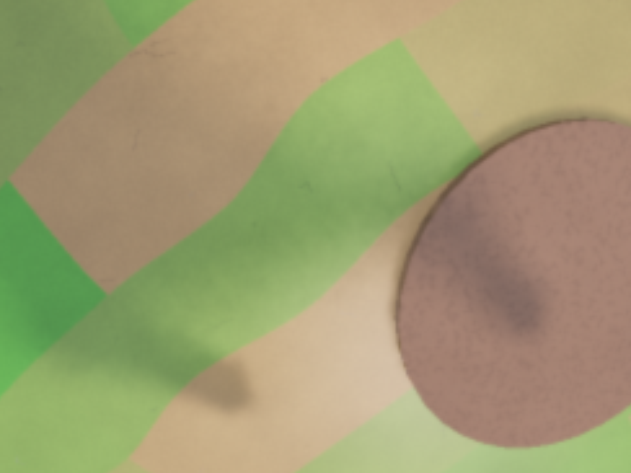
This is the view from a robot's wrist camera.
- Say the depth of the coaster at (552, 283). Answer in centimetres. Answer in JSON.
- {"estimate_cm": 14.5}
- Give an estimate of the distance between the coaster at (552, 283) and the surface at (342, 396). Answer in centimetres. Answer in JSON.
- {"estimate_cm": 6.3}
- How far is the surface at (528, 189) to the surface at (104, 228), in centimetres? Answer in JSON.
- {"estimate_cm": 10.0}
- Distance from the surface at (378, 463) to the surface at (265, 239), in centimetres? Answer in JSON.
- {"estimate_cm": 7.5}
- depth of the surface at (528, 189)
Answer in centimetres. Answer in JSON.
- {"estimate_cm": 13.6}
